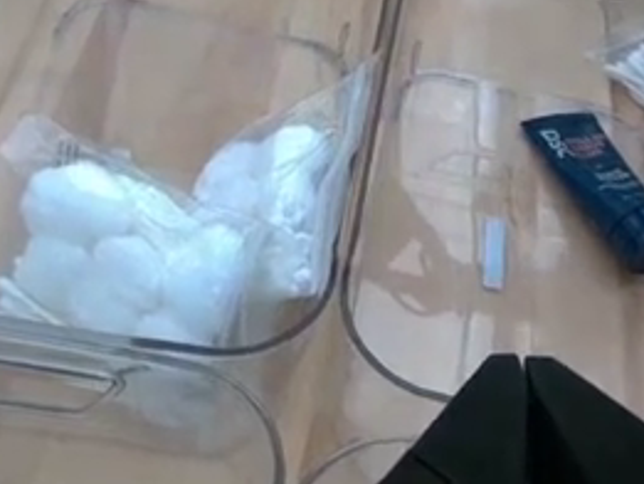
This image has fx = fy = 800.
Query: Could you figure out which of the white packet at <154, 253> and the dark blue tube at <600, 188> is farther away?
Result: I think the dark blue tube.
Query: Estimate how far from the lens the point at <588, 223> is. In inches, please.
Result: Around 15.3 inches.
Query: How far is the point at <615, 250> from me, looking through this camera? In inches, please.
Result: 14.8 inches.
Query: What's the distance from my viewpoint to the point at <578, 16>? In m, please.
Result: I'd say 0.480 meters.
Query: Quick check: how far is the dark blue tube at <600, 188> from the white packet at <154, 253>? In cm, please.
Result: Best guess: 21.8 centimeters.
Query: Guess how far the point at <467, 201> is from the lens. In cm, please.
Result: Maybe 38.8 centimeters.
